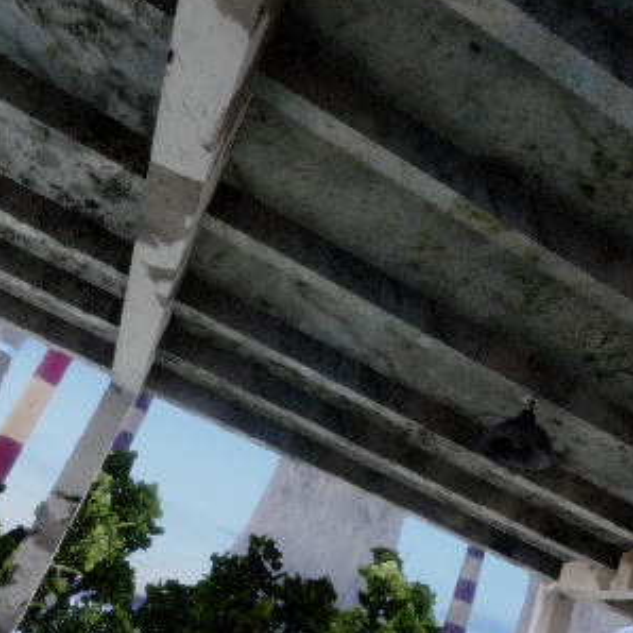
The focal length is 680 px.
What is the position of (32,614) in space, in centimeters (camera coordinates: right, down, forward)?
(-862, 920, 2011)

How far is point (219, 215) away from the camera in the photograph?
4.77 metres

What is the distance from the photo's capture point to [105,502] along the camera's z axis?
873 inches

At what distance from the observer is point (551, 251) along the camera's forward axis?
12.9ft

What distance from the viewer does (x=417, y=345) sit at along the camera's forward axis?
563 cm

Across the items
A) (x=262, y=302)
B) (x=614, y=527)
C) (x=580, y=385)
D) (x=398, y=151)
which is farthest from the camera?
(x=614, y=527)

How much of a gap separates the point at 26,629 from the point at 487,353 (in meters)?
21.7

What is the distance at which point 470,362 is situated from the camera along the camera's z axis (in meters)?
5.05

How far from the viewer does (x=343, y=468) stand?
7.85 m

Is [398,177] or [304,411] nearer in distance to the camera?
[398,177]

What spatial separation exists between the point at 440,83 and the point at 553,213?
1.00m

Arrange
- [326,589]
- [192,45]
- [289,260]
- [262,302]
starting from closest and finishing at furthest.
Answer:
1. [192,45]
2. [289,260]
3. [262,302]
4. [326,589]

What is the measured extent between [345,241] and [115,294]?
9.02 feet

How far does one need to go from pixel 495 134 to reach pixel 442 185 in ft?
1.27

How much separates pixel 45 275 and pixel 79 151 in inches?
86.3

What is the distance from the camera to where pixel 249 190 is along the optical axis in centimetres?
486

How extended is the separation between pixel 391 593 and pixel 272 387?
20634 mm

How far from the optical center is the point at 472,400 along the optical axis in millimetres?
6006

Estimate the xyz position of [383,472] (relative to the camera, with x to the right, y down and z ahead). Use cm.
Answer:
(82, 192, 796)

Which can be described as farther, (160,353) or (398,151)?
(160,353)

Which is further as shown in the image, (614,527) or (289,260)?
(614,527)

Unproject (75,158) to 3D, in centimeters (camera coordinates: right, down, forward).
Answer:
(-172, -109, 525)

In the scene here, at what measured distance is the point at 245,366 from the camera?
6831mm
